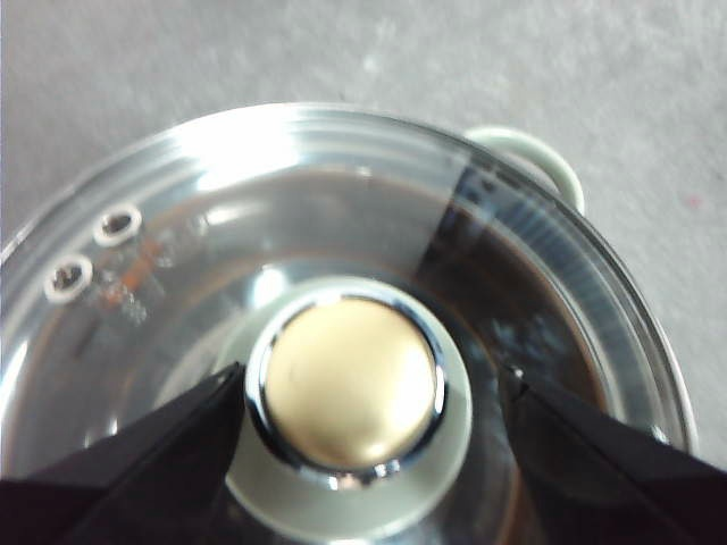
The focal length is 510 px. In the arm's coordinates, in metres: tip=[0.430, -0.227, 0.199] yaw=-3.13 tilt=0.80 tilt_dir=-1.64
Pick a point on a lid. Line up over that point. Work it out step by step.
Lid: at (167, 271)
Spot straight below the gripper: (371, 377)
Error right in the image: about -0.079 m
Error up in the image: about 0.060 m
Image right, in the arm's axes = (cos(yaw), sin(yaw)) = (cos(-3.13), sin(-3.13)) = (-1.000, -0.012)
Image up, in the arm's axes = (-sin(yaw), cos(yaw)) = (0.012, -1.000)
Move = error right * image right + error up * image up = -0.079 * (-1.000, -0.012) + 0.060 * (0.012, -1.000) = (0.080, -0.059) m
Target = tip + move = (0.430, -0.227) + (0.080, -0.059) = (0.510, -0.286) m
Distance to move = sqrt(0.080^2 + (-0.059)^2) = 0.099 m
Lined up before the move (within 0.02 m)? 0.099 >= 0.02, so no
